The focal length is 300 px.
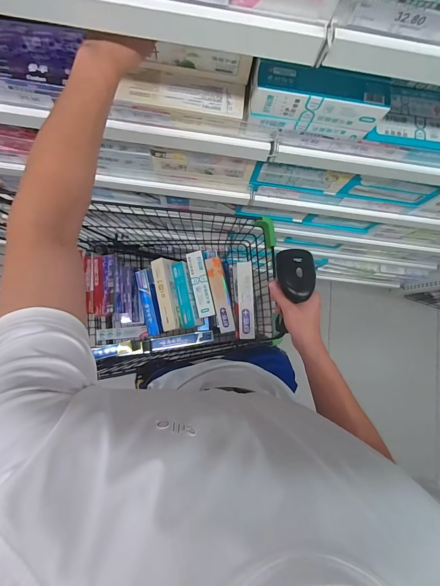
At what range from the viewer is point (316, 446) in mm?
294

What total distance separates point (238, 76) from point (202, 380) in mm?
519

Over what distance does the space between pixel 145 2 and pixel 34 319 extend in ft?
1.186

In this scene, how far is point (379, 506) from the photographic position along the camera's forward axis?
0.754 feet

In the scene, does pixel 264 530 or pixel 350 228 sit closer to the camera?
pixel 264 530

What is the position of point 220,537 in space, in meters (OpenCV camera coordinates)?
(0.000, 0.140, 0.175)

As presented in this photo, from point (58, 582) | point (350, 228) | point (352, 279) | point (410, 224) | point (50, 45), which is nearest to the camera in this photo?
point (58, 582)

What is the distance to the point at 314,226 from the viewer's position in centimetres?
100.7

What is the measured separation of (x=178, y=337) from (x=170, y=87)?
727 mm

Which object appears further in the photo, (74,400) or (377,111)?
(377,111)

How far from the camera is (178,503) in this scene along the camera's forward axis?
0.186m

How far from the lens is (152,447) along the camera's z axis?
0.218 m

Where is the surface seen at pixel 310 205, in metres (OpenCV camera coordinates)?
(0.242, -0.236, 0.816)

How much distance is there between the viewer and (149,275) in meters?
1.004

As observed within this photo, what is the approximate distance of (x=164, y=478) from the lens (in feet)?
0.646

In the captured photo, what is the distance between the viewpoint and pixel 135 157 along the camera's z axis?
67.8cm

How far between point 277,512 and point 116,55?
50.5 centimetres

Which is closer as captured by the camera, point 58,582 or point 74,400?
point 58,582

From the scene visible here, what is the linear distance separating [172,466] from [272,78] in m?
0.522

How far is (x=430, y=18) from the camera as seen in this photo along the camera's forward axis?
1.066 ft

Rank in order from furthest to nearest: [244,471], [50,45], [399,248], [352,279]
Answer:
1. [352,279]
2. [399,248]
3. [50,45]
4. [244,471]

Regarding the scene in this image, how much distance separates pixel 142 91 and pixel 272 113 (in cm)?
21.6

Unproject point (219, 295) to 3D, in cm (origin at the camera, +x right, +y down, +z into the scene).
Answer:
(-0.1, 0.8, 93.5)
